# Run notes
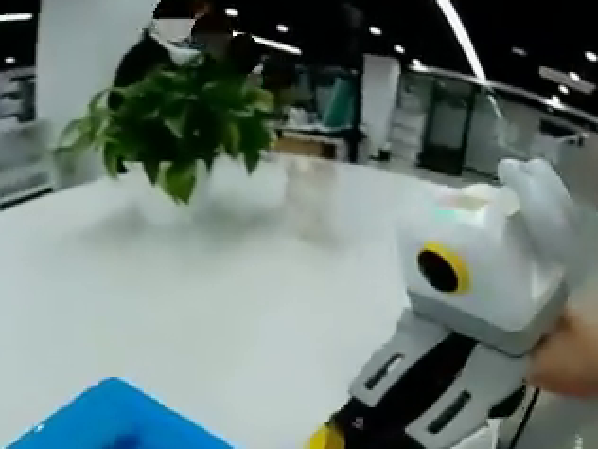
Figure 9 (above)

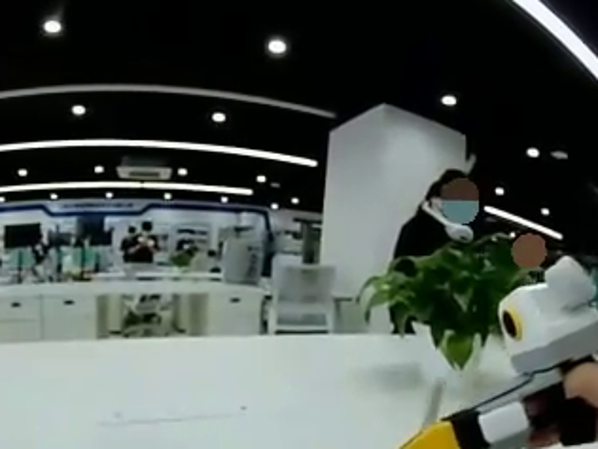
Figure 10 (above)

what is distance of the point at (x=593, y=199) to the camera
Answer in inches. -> 65.4
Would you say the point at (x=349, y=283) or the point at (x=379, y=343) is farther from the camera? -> point at (x=349, y=283)
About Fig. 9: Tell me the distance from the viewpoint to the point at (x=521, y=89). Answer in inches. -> 178.3
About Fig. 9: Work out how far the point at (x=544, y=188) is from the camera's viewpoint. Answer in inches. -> 5.7
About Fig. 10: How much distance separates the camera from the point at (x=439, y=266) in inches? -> 30.8
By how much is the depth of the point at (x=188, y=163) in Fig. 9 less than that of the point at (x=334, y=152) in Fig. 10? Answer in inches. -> 141.2
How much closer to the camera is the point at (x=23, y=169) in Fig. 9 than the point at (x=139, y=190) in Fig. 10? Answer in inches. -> 117.7
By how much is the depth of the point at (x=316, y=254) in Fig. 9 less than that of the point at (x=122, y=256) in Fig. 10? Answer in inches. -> 172.4
